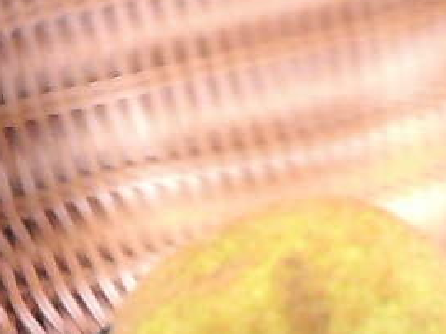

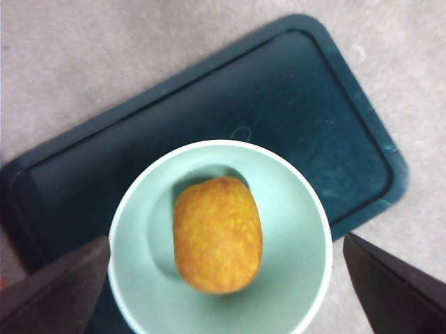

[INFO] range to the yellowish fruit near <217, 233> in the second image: 188 mm
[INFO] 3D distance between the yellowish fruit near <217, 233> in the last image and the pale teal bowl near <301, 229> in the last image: 52 mm
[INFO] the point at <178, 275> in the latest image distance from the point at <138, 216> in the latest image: 53 mm
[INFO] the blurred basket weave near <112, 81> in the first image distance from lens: 180 mm
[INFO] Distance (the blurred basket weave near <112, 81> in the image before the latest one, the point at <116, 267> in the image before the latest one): 47 mm
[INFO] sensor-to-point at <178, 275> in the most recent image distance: 220 mm
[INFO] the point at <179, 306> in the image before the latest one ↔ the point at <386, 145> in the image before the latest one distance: 111 mm
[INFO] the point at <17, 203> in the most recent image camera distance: 221 mm
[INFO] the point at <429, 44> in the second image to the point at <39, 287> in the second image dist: 305 mm
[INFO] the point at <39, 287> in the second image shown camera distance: 85 mm
